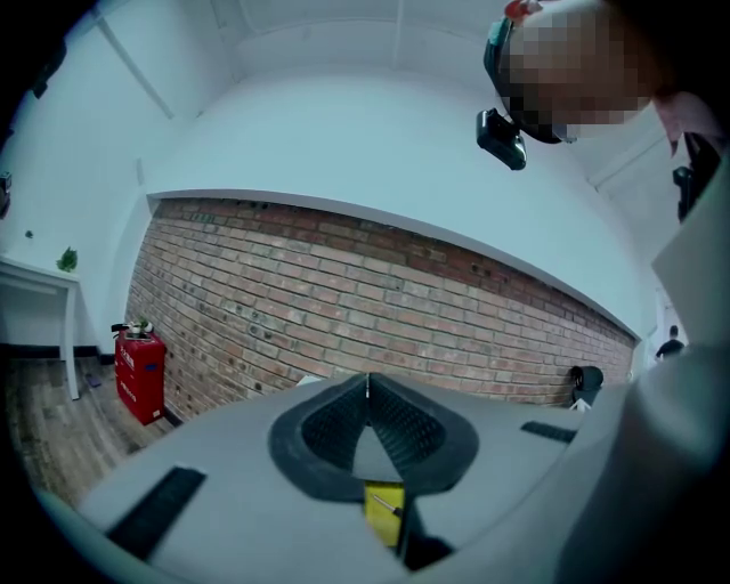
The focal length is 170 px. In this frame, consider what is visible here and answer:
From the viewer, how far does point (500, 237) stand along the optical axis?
1.901 ft

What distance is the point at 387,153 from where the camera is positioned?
0.628m

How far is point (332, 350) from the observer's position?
2.089 feet

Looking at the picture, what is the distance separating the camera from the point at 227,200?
0.744 m

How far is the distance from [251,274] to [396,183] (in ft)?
2.362

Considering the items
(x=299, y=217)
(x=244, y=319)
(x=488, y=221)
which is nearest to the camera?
(x=488, y=221)

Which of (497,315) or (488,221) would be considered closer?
(488,221)

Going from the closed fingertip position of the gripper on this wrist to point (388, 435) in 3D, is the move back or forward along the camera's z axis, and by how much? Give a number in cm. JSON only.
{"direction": "back", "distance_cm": 2.4}

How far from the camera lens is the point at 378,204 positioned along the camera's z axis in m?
0.586

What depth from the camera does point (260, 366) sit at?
618mm

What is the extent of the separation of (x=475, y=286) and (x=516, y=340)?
1.140 ft

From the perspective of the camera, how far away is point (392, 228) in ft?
2.359

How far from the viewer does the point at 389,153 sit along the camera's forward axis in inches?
24.74

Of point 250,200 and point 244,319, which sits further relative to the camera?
point 250,200

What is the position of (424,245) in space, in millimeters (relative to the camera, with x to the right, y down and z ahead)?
(258, -194, 709)

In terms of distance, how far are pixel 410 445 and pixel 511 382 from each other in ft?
3.092

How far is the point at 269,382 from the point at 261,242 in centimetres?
61.6

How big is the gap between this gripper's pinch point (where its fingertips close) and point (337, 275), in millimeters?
598

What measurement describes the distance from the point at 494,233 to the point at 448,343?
49.0 centimetres

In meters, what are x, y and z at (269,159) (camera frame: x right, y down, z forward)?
(-0.443, -0.611, 0.623)

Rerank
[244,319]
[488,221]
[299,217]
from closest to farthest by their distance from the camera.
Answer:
[488,221] → [244,319] → [299,217]

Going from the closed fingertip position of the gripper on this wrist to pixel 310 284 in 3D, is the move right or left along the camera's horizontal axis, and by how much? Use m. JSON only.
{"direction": "left", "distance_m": 0.228}

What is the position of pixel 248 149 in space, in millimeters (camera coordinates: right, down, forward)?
(-607, -730, 638)

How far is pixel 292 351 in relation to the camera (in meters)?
0.633

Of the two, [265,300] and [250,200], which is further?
[250,200]

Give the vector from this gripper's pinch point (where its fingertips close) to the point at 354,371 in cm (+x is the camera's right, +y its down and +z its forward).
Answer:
(-5.0, 25.9, 51.6)

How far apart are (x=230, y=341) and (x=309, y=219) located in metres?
0.652
